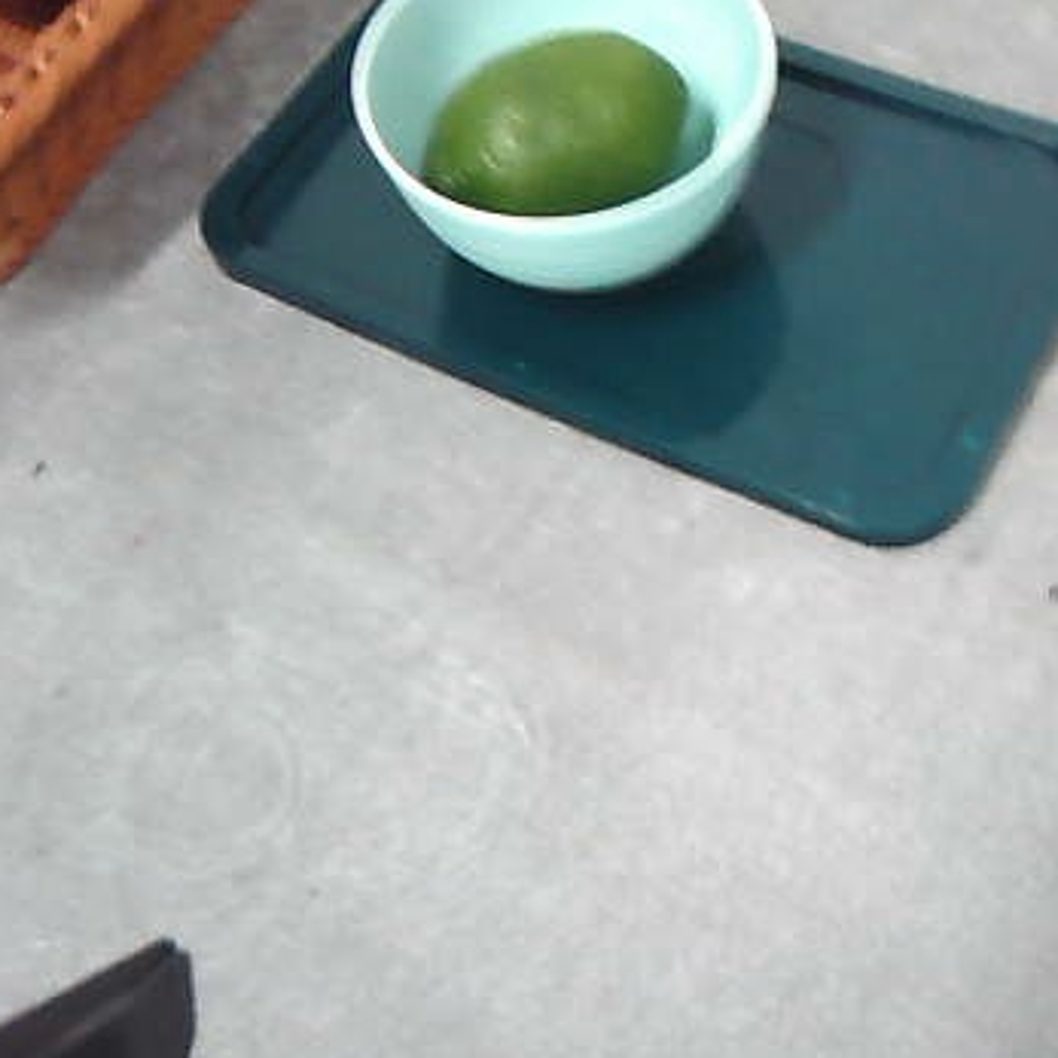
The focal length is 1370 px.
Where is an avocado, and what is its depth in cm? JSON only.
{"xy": [562, 120], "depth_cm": 38.3}
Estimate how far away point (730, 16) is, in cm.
39.4
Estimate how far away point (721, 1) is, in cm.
39.4
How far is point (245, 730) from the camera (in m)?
0.372
